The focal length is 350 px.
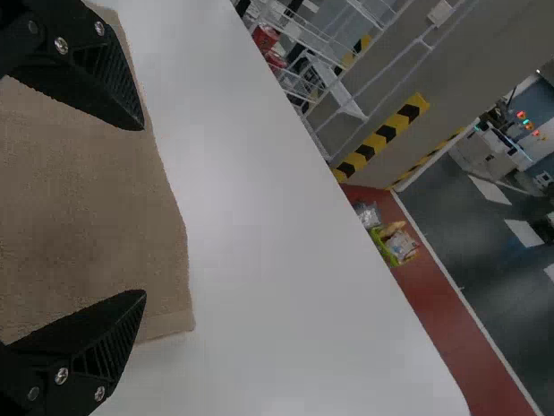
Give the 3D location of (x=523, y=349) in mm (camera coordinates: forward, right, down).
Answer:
(2904, 2060, 1184)

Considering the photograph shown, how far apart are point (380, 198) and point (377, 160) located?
0.48 m

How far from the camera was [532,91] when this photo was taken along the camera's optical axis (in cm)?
1018.9

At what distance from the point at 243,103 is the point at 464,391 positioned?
2171 millimetres

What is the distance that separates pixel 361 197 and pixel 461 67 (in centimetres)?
108.8

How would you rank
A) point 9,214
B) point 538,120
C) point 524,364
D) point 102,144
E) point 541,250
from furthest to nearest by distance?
1. point 538,120
2. point 541,250
3. point 524,364
4. point 102,144
5. point 9,214

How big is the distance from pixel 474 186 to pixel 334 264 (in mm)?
6230

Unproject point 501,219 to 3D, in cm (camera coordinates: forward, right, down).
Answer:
(559.3, 360.9, 18.0)

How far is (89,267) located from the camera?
26.2cm

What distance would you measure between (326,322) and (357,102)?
223.3 cm

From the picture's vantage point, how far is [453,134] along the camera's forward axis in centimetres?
269.1

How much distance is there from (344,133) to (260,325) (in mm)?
2285

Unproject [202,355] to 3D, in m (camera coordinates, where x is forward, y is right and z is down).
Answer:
(0.285, -0.060, 0.120)

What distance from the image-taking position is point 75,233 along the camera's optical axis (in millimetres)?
268

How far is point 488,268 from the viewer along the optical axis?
362.2 cm

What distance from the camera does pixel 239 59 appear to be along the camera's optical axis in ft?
2.28

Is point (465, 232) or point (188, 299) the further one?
point (465, 232)

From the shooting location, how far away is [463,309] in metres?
2.63

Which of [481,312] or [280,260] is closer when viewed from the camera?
[280,260]

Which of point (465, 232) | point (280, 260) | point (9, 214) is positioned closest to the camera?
point (9, 214)

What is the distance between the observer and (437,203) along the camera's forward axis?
389.4 centimetres

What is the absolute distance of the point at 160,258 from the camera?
11.60 inches

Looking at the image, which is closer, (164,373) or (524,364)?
(164,373)
